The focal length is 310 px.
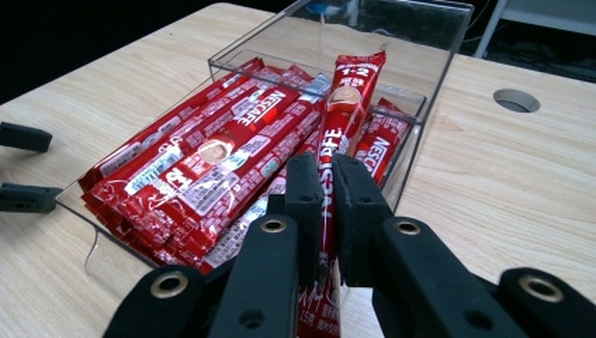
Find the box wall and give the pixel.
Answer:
(437, 76)

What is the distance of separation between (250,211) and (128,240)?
80 millimetres

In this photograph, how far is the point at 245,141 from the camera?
16.5 centimetres

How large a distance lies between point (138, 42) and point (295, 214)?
1.776ft

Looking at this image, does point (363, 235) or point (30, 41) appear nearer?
point (363, 235)

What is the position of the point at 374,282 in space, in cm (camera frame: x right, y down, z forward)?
(2.0, 2.9, 7.8)

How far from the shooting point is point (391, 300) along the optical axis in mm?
68

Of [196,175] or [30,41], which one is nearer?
[196,175]

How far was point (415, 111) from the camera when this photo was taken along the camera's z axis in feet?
0.593

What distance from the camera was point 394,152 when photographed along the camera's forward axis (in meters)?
0.179

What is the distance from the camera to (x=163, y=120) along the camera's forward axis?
185mm

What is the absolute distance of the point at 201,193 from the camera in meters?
0.138

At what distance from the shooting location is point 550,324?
0.159 ft

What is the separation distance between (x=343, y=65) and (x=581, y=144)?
30.5cm

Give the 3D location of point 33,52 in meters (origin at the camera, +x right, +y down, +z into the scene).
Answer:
(-0.600, -0.263, 0.689)

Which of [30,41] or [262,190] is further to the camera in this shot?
[30,41]

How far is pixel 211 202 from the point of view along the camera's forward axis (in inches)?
5.36

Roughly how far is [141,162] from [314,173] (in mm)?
106
